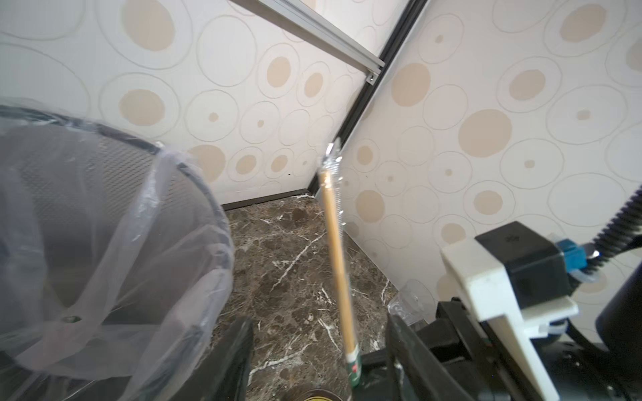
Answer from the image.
[INFO] required lateral move for the translucent bag located at (117,248): left
[INFO] estimated depth of the translucent bag located at (117,248): 0.206 m
